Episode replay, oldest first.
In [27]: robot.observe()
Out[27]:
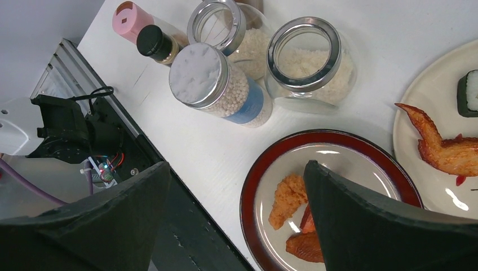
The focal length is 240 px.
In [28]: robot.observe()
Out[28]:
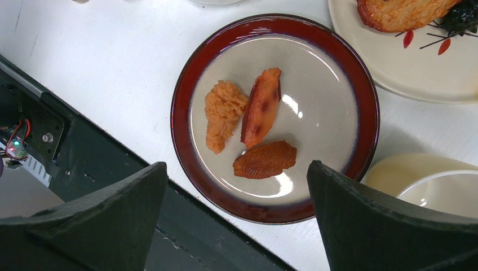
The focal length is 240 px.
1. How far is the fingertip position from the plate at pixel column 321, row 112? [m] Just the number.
0.123
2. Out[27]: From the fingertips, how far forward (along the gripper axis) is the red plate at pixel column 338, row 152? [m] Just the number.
0.090
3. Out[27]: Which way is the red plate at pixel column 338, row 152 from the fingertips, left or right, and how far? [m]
right: 0.121
